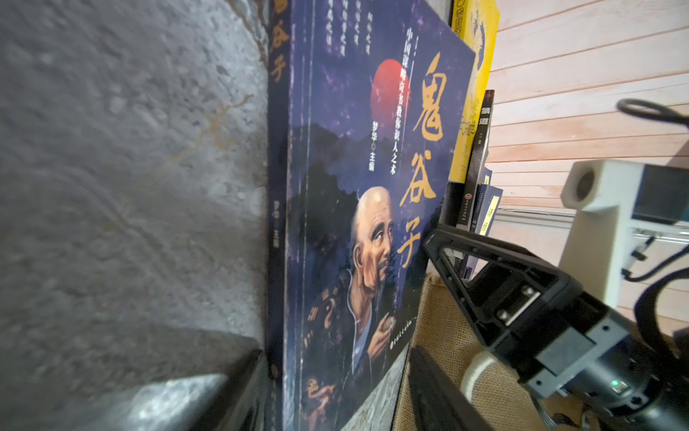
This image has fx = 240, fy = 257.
Along the tool axis, the yellow cartoon book located at 474,18 sits beyond the tool tip by 0.24 m.
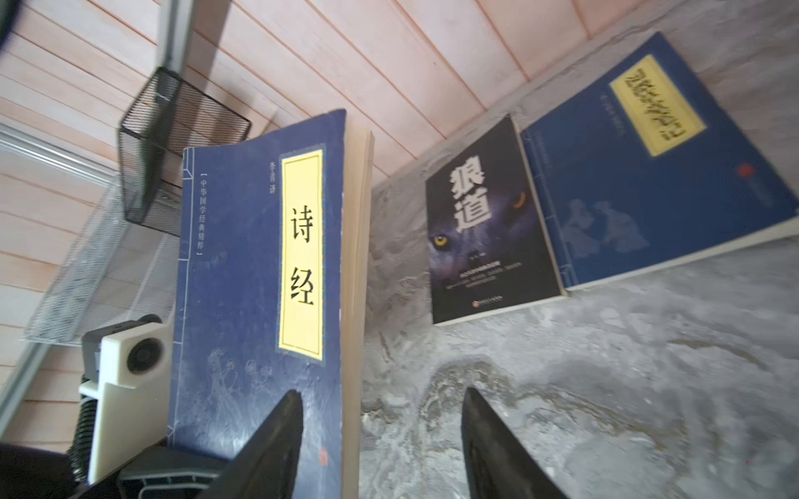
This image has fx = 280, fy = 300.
Along the tool axis, the navy book located at 658,189 sits beyond the tool tip by 0.14 m.
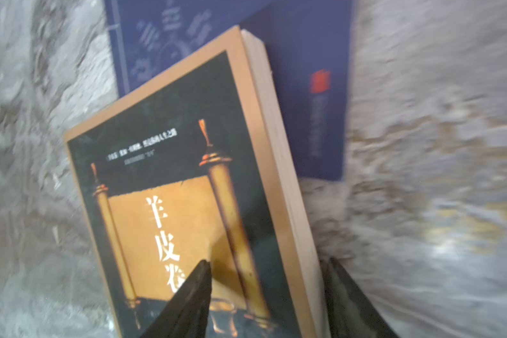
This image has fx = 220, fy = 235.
Along the tool axis, the brown-and-black book located at 182,160 sits beyond the tool tip by 0.02 m.
